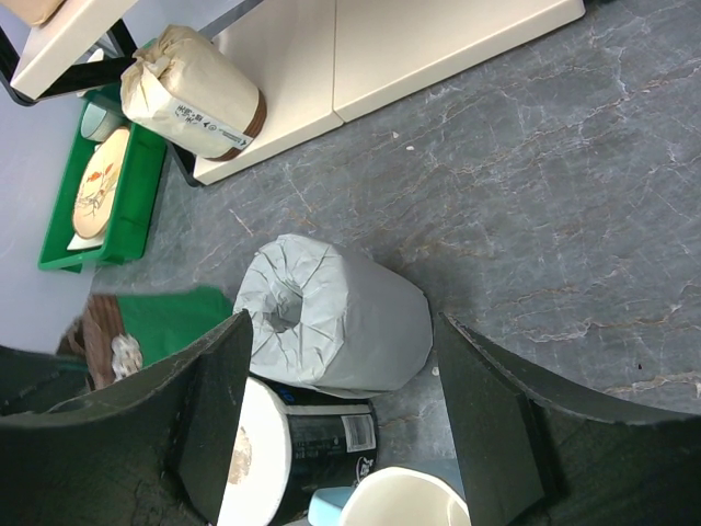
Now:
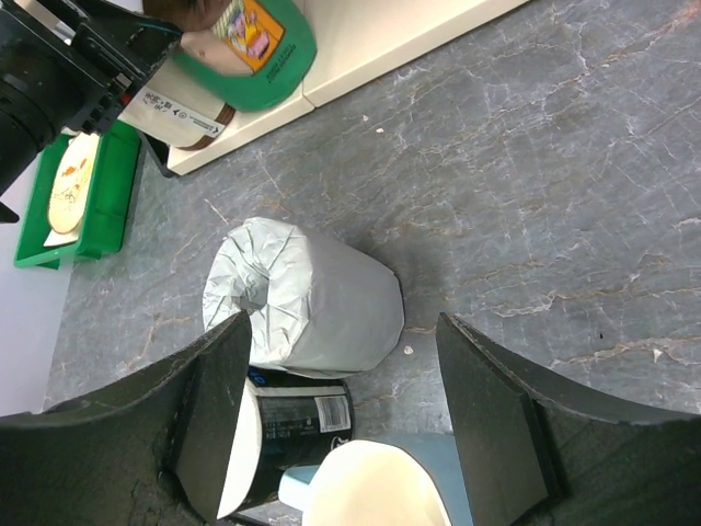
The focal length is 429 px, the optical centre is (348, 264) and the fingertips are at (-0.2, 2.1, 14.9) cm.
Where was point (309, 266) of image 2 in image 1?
[345, 287]
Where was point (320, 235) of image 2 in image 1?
[348, 251]
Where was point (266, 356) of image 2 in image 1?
[298, 375]
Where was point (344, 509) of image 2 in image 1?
out of view
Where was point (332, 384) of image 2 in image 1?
[358, 402]
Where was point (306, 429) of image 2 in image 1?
[333, 448]
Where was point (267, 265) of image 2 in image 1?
[301, 283]
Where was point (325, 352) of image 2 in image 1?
[357, 372]
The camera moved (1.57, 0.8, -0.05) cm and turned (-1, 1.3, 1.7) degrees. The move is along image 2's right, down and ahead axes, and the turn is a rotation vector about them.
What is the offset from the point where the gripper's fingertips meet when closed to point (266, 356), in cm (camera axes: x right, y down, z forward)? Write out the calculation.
Same point in image 1: (298, 375)
Lens distortion: small
Corrected for the turn = (298, 375) rotated by (1, -1.3, -1.7) degrees = (292, 369)
Disparity in x = 292 − 266 = 26 px
Pixels from centre = 292 − 348 = -56 px
Depth = (focal length × move right − pixels from centre × move ahead) / disparity = (429 × 1.57 − (-56) × (-0.05)) / 26 = (673.53 − 2.8) / 26 = 670.73 / 26 = 25.8 cm
Right of the camera = (x − centre x) × depth / focal length = (266 − 348) × 25.8 / 429 = -4.9 cm
Down from the camera = (y − centre y) × depth / focal length = (356 − 264) × 25.8 / 429 = 5.5 cm
From the fingertips = (right, down, depth) − fingertips = (-4.9, 5.5, 25.8) − (-0.2, 2.1, 14.9) = (-4.7, 3.4, 10.9) cm
Between the fingers? no
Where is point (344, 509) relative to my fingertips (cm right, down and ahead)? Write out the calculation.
Same point in image 1: out of view, so can't triangulate
Depth ≈ 20.7 cm
Right of the camera = (x − centre x) × depth / focal length = (344 − 348) × 20.7 / 429 = -0.2 cm
Down from the camera = (y − centre y) × depth / focal length = (509 − 264) × 20.7 / 429 = 11.8 cm
From the fingertips = (right, down, depth) − fingertips = (-0.2, 11.8, 20.7) − (-0.2, 2.1, 14.9) = (0.0, 9.7, 5.8) cm
Between the fingers? no
